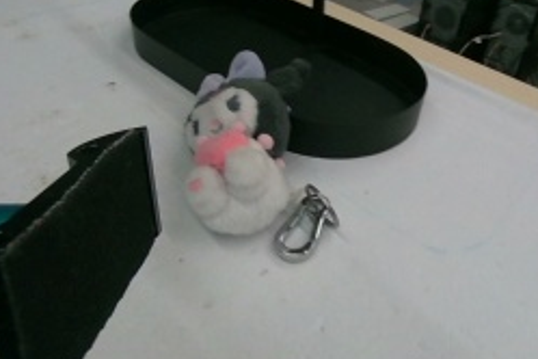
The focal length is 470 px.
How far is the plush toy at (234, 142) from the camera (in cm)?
28.2
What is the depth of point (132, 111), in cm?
35.2
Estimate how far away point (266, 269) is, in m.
0.247
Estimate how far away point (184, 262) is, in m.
0.245
